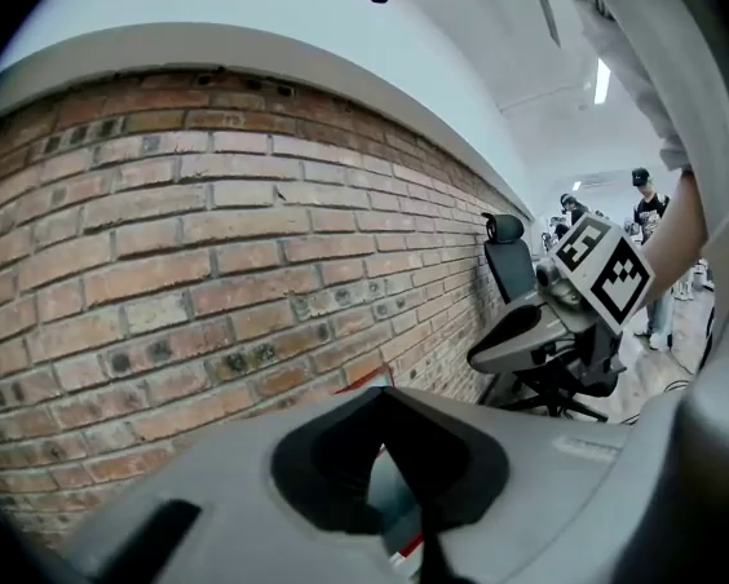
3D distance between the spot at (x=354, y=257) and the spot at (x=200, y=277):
32 centimeters
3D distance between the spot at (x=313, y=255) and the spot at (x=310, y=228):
6 centimeters
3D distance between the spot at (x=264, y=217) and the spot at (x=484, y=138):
119 centimeters
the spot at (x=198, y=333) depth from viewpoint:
27 centimeters
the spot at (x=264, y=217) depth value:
34 centimeters
